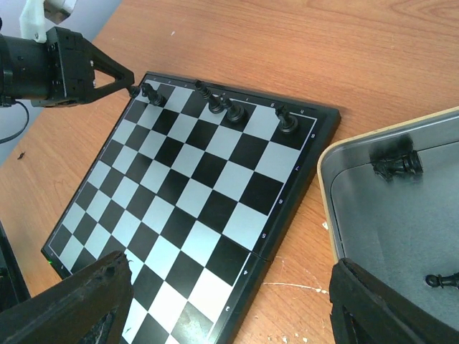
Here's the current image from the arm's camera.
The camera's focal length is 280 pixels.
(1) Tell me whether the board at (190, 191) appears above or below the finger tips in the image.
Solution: In the image, the board at (190, 191) is above the finger tips.
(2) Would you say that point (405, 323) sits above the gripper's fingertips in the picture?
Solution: No.
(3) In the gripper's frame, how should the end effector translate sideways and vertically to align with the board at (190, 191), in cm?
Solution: It's 4.3 cm left and 7.7 cm down.
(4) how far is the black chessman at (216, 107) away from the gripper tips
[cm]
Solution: Something like 22.5 cm.
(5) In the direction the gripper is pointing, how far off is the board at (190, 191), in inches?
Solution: Roughly 6.7 in ahead of the tips.
